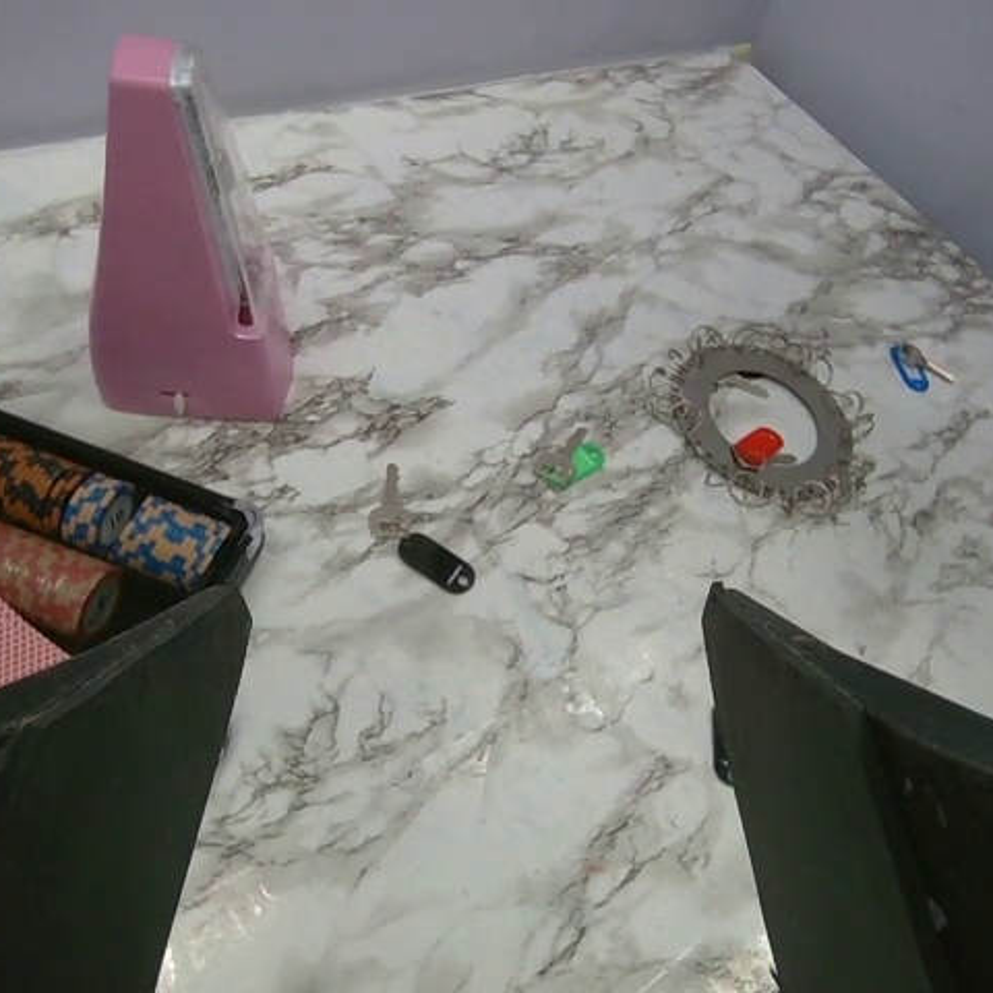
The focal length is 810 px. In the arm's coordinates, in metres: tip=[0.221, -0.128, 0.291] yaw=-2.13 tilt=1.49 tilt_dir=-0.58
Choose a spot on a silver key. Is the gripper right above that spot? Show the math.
Silver key: pixel (389, 522)
Spot straight below the gripper: (376, 888)
Gap right in the image ≈ -0.010 m
Gap up in the image ≈ 0.198 m
Image right, in the arm's axes = (cos(yaw), sin(yaw)) = (cos(-2.13), sin(-2.13)) = (-0.531, -0.848)
Image up, in the arm's axes = (-sin(yaw), cos(yaw)) = (0.848, -0.531)
Move = gap right × image right + gap up × image up = -0.010 × (-0.531, -0.848) + 0.198 × (0.848, -0.531) = (0.173, -0.097) m
New position = tip + move = (0.221, -0.128) + (0.173, -0.097) = (0.394, -0.225) m
Length of the move = √(0.173² + (-0.097)²) = 0.198 m
Lined up (within 0.02 m)? 0.198 ≥ 0.02, so no
